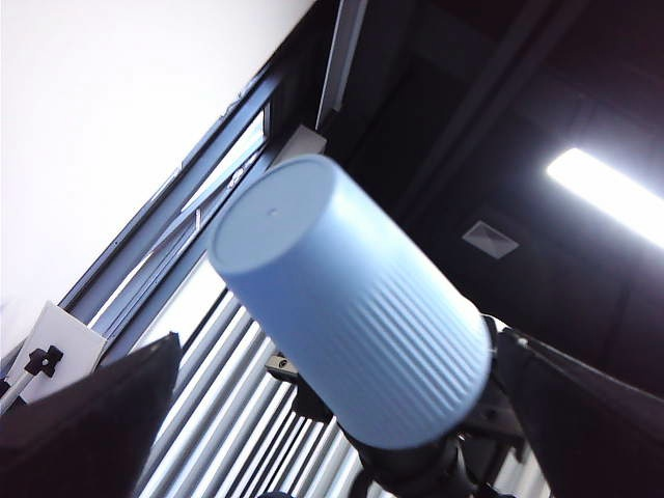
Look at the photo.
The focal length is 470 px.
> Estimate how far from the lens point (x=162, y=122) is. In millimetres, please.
1248 millimeters
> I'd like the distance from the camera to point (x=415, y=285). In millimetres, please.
166 millimeters
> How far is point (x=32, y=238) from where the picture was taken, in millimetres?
1035 millimeters
